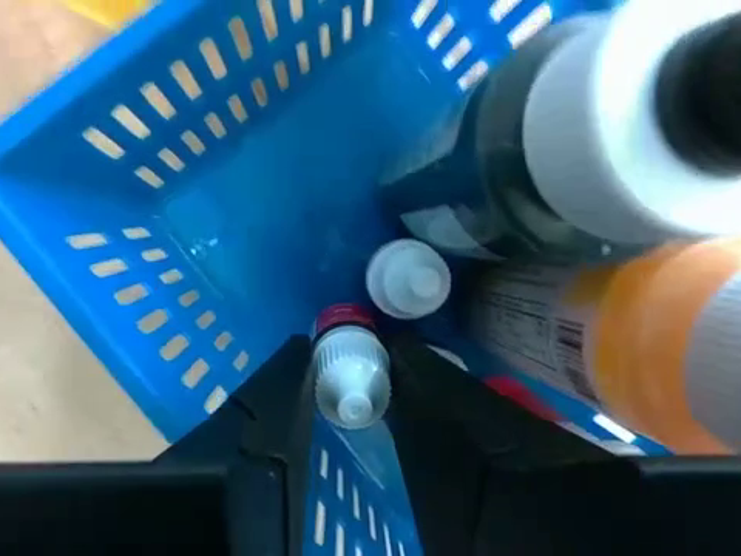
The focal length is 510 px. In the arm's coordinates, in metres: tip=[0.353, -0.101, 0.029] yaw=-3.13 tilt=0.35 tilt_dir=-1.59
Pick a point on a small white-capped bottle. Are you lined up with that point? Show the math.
Small white-capped bottle: at (352, 376)
Spot straight below the gripper: (359, 362)
Gap right in the image ≈ -0.004 m
Gap up in the image ≈ 0.001 m
Image right, in the arm's axes = (cos(yaw), sin(yaw)) = (cos(-3.13), sin(-3.13)) = (-1.000, -0.012)
Image up, in the arm's axes = (-sin(yaw), cos(yaw)) = (0.012, -1.000)
Move = gap right × image right + gap up × image up = -0.004 × (-1.000, -0.012) + 0.001 × (0.012, -1.000) = (0.004, -0.001) m
New position = tip + move = (0.353, -0.101) + (0.004, -0.001) = (0.357, -0.102) m
Distance to move = √(0.004² + (-0.001)²) = 0.004 m
Lined up (within 0.02 m)? 0.004 < 0.02, so yes
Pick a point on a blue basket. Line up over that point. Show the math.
Blue basket: at (130, 246)
Spot straight below the gripper: (359, 362)
Gap right in the image ≈ -0.054 m
Gap up in the image ≈ 0.026 m
Image right, in the arm's axes = (cos(yaw), sin(yaw)) = (cos(-3.13), sin(-3.13)) = (-1.000, -0.012)
Image up, in the arm's axes = (-sin(yaw), cos(yaw)) = (0.012, -1.000)
Move = gap right × image right + gap up × image up = -0.054 × (-1.000, -0.012) + 0.026 × (0.012, -1.000) = (0.054, -0.025) m
New position = tip + move = (0.353, -0.101) + (0.054, -0.025) = (0.407, -0.126) m
Distance to move = √(0.054² + (-0.025)²) = 0.060 m
Lined up already (within 0.02 m)? 0.060 ≥ 0.02, so no
